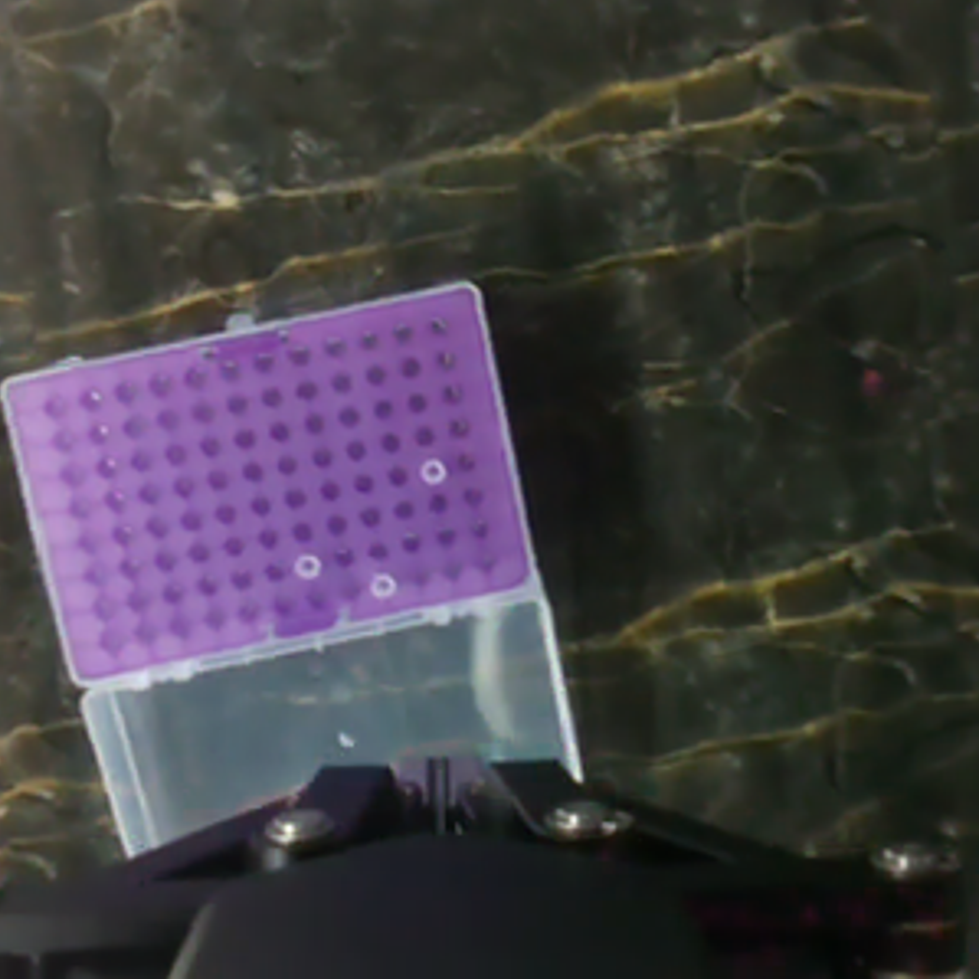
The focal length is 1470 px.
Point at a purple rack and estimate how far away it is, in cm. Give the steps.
Location: (266, 466)
Opposite edges: (34, 535), (506, 437)
Span in the image = sqrt((506 - 34)**2 + (535 - 437)**2) = 482 px
Physical span ~ 12.2 cm
Distance = focal length * physical span / span in the image = 1470 * 12.2 / 482 = 37.2 cm
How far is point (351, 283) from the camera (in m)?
0.41
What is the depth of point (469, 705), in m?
0.43
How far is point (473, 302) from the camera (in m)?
0.37
